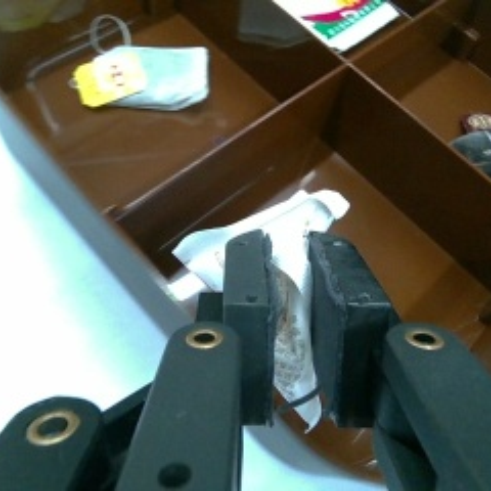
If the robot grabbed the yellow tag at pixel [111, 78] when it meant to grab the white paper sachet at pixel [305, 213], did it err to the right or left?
Left

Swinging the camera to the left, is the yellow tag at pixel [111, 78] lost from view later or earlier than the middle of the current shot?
Later

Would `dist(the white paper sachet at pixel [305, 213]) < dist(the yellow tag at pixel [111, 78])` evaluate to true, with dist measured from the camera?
Yes

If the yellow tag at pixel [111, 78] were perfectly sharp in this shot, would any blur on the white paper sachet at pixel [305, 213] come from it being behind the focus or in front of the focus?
In front of the focus

